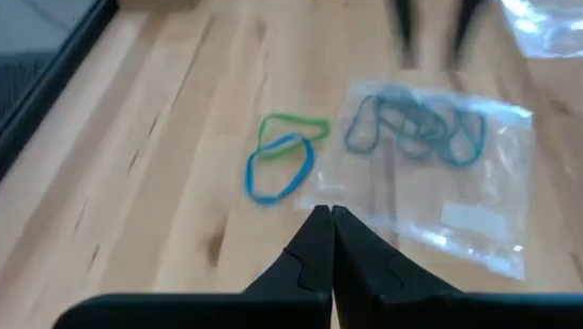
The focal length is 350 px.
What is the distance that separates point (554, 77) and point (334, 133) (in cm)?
21.7

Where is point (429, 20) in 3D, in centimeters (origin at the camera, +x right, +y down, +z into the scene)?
(15.7, -16.3, 38.8)

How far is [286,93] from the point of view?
0.35 meters

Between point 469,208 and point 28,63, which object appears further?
point 28,63

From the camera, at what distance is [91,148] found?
338 mm

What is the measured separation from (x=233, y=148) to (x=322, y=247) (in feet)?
0.82

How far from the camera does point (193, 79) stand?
1.239 feet

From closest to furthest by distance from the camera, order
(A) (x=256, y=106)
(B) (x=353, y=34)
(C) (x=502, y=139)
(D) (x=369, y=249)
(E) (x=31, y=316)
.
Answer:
(D) (x=369, y=249), (E) (x=31, y=316), (C) (x=502, y=139), (A) (x=256, y=106), (B) (x=353, y=34)

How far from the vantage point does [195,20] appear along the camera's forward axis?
1.449ft

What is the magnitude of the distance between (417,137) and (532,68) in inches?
5.77

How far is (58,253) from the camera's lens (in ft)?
0.91

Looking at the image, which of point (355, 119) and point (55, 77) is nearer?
point (355, 119)

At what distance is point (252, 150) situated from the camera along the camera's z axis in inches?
12.29

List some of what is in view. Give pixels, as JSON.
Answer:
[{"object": "clear bag", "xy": [458, 182]}]

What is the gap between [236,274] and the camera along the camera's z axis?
0.819 ft

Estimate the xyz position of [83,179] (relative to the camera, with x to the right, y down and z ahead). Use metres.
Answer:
(-0.188, 0.014, 0.318)

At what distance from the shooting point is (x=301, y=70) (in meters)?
0.37

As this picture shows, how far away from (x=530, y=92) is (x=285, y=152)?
0.23 m
